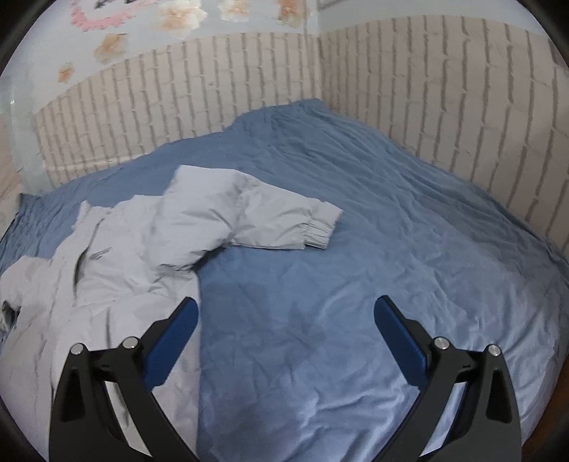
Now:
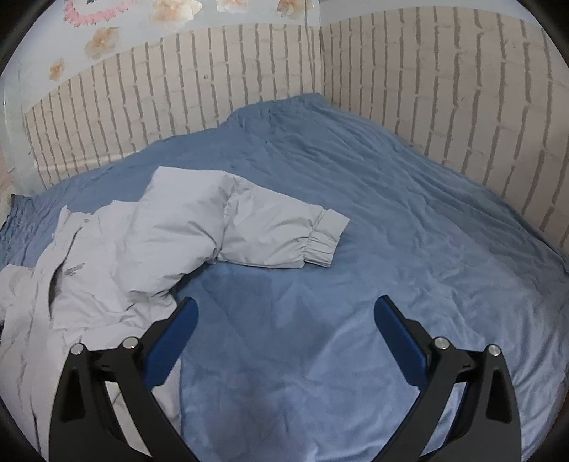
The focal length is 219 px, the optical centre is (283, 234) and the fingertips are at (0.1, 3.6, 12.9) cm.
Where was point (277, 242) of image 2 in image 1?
[282, 227]
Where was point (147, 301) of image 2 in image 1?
[172, 275]
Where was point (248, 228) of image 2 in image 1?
[257, 217]
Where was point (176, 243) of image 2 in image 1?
[199, 226]
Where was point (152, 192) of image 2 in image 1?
[176, 185]
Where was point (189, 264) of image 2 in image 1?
[210, 243]
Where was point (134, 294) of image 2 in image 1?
[163, 267]
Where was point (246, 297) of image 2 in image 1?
[256, 273]
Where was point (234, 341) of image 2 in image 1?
[246, 308]
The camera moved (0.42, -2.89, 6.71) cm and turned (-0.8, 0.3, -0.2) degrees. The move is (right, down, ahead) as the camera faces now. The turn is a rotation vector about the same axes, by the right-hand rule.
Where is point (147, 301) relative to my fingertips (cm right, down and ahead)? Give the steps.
Match in image 1: (172, 275)
Lens distortion: too large to triangulate
Depth by eye ≈ 23.9 cm
Right of the camera ≈ -18.0 cm
Down from the camera ≈ 8.8 cm
From the fingertips = (right, down, depth) - fingertips = (-18.0, 8.8, 23.9) - (0.1, 3.6, 12.9) = (-18.1, 5.2, 11.0) cm
Would closing now pinch that exact spot? no
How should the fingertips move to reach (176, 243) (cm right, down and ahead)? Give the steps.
Match in image 1: (199, 226)
Lens distortion: too large to triangulate
Depth by eye ≈ 25.5 cm
Right of the camera ≈ -13.6 cm
Down from the camera ≈ 1.1 cm
From the fingertips = (right, down, depth) - fingertips = (-13.6, 1.1, 25.5) - (0.1, 3.6, 12.9) = (-13.7, -2.5, 12.6) cm
Would closing now pinch that exact spot? no
